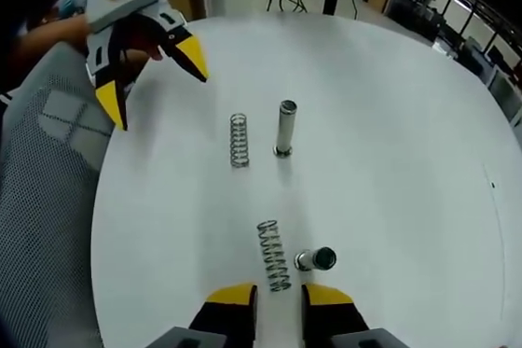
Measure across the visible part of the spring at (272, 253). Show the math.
Real size: about 5.4 cm
Endpoints: (265, 221), (281, 290)
Size in pixels = sqrt((281 - 265)^2 + (290 - 221)^2) = 71 px
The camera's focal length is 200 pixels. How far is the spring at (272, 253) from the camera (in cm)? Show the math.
Distance = focal length * real size / size in pixels = 200 * 5.4 / 71 = 15.2 cm
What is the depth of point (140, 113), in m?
0.191
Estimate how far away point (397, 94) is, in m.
0.213
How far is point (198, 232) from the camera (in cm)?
14.7
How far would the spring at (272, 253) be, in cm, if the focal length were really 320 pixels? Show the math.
Distance = focal length * real size / size in pixels = 320 * 5.4 / 71 = 24.3 cm
